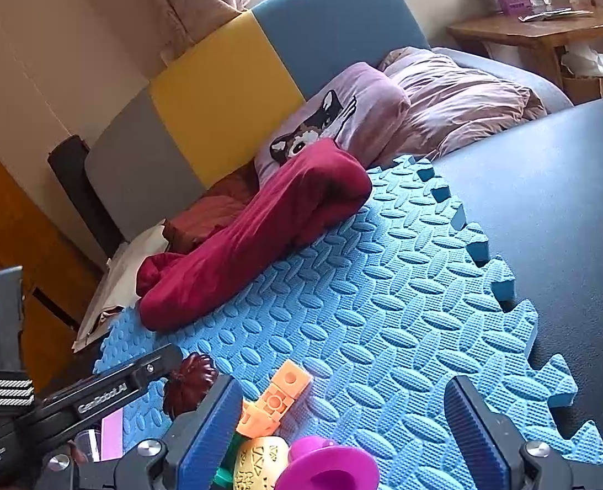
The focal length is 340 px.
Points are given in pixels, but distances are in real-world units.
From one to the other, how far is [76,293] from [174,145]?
0.860 m

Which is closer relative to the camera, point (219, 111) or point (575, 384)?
point (575, 384)

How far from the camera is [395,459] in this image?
157 mm

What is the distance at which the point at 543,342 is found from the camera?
0.522ft

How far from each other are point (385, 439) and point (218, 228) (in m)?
0.512

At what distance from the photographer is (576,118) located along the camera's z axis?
306 millimetres

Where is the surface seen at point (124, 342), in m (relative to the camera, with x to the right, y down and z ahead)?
(-0.273, 0.138, 0.451)

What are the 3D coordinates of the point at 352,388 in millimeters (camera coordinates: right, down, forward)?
(32, 94, 206)

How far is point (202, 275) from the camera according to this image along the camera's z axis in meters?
0.368

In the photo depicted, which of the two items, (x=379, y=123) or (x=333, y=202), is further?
(x=379, y=123)

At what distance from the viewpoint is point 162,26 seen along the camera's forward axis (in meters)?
0.887

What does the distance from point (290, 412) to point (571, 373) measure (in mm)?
187

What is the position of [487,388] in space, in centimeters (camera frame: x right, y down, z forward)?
(10.4, 7.9, 15.8)

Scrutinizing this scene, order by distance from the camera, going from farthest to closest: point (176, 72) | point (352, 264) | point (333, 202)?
point (176, 72) → point (333, 202) → point (352, 264)

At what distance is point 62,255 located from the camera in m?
1.289

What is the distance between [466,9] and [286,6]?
673 mm

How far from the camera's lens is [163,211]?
3.344 ft

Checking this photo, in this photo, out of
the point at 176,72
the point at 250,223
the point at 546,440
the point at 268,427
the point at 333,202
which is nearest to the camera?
the point at 546,440

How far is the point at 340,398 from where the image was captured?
0.206 m

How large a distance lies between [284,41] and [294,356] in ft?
2.696

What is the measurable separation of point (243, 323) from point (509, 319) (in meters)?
0.235

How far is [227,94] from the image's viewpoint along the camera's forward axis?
853 millimetres

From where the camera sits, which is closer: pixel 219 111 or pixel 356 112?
pixel 356 112
